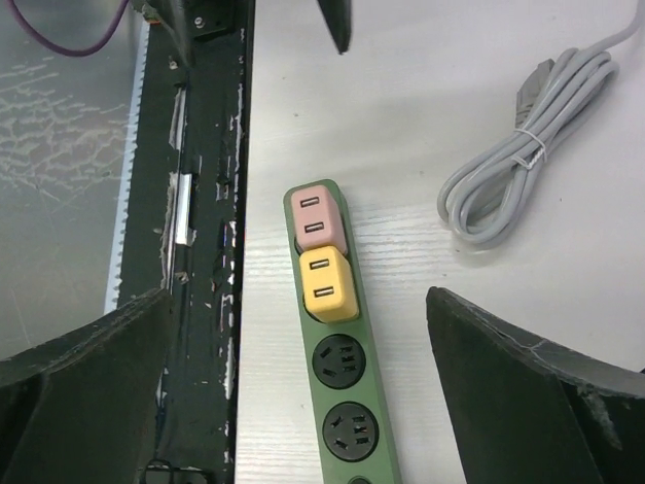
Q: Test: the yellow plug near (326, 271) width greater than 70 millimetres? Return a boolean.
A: false
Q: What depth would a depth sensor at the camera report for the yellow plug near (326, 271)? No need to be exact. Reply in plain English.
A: The yellow plug near (326, 271) sits 273 millimetres from the camera.
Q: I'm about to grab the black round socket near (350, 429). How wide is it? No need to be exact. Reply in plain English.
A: Width-wise, the black round socket near (350, 429) comes in at 36 millimetres.
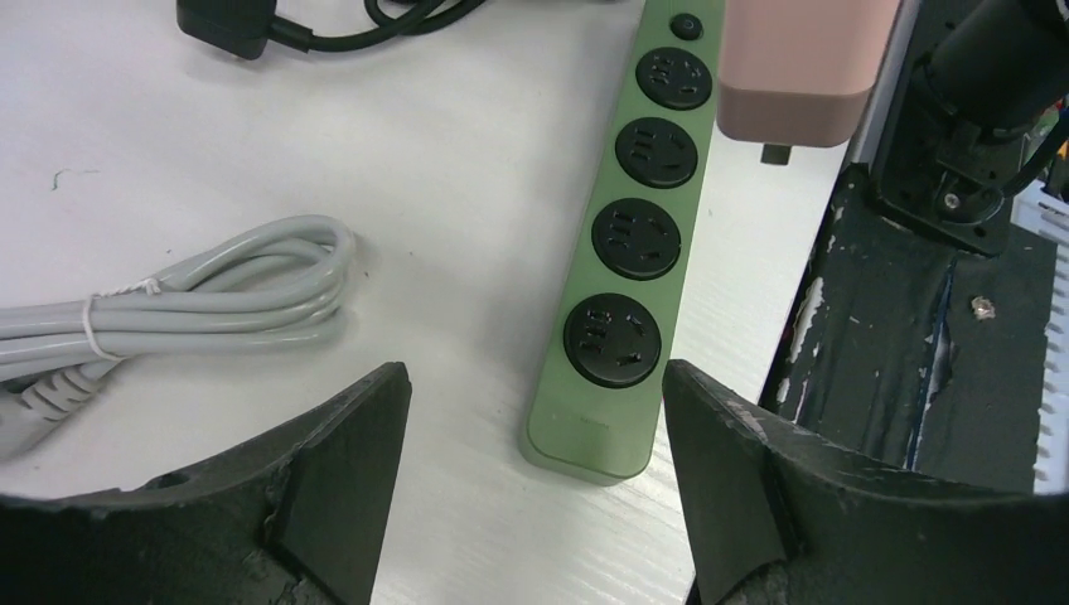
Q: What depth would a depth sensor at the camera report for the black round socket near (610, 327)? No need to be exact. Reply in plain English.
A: The black round socket near (610, 327) sits 202 millimetres from the camera.
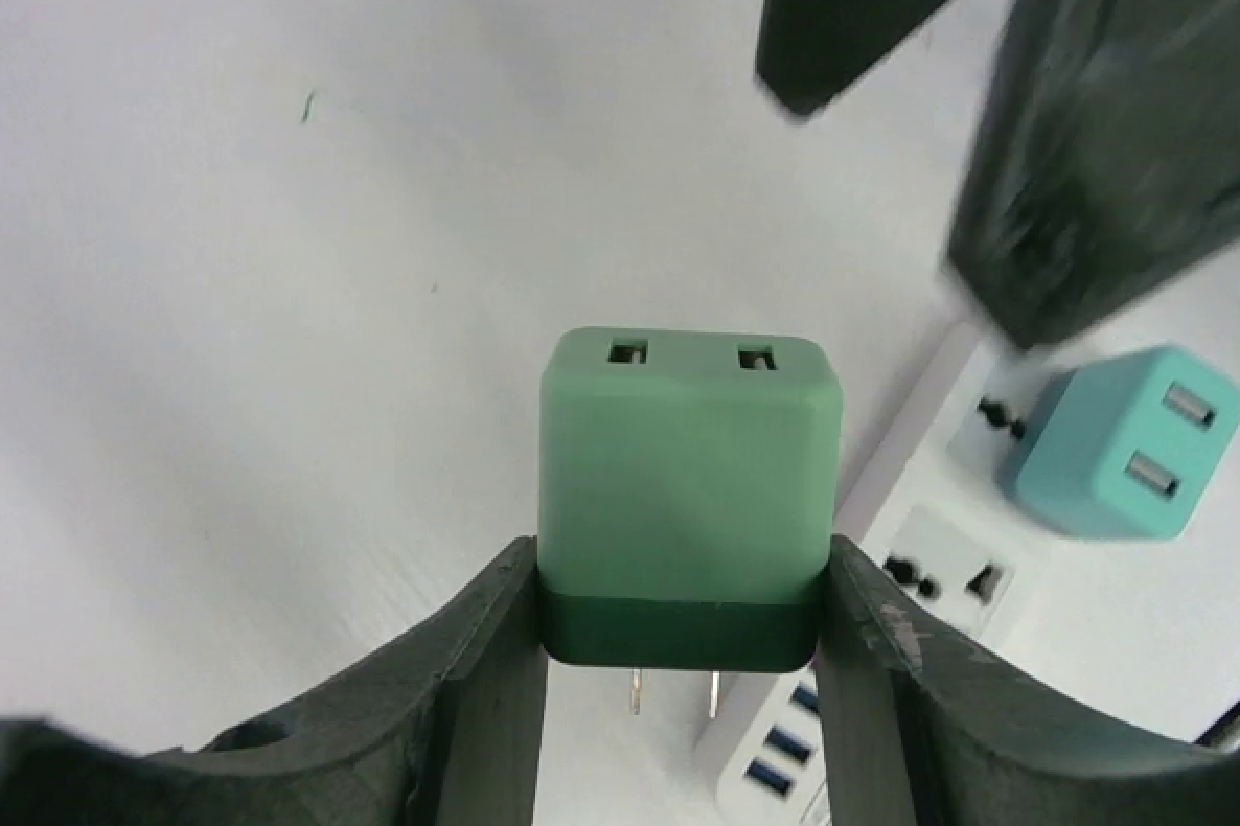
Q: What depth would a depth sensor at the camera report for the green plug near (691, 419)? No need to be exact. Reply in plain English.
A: The green plug near (691, 419) sits 115 millimetres from the camera.
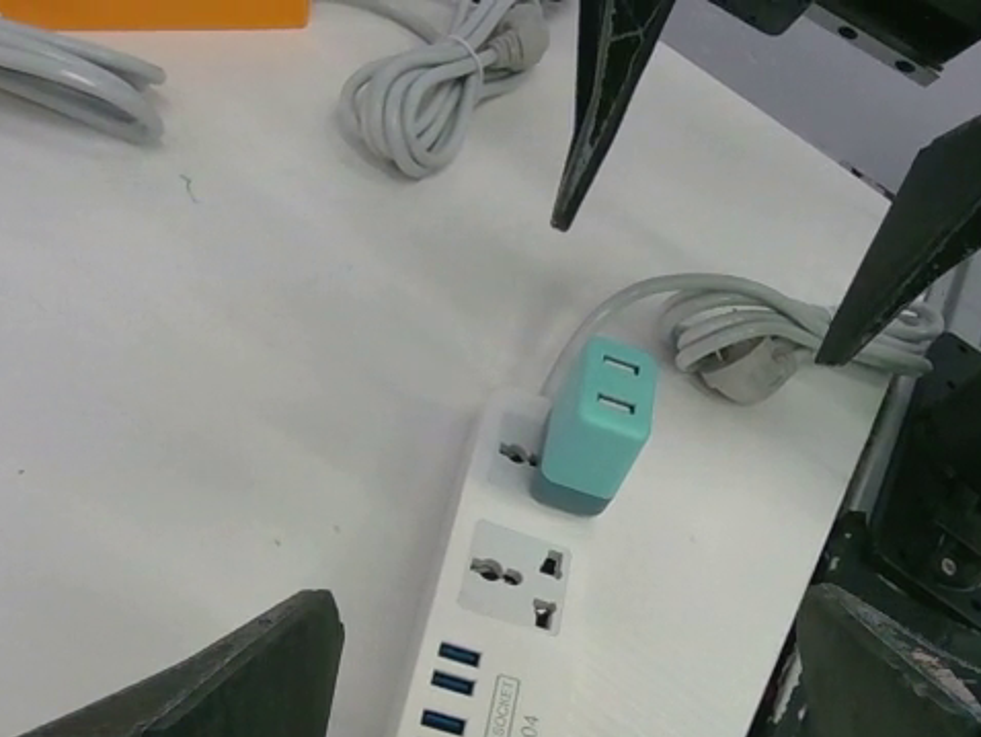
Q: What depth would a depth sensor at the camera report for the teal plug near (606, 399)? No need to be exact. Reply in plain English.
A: The teal plug near (606, 399) sits 278 millimetres from the camera.
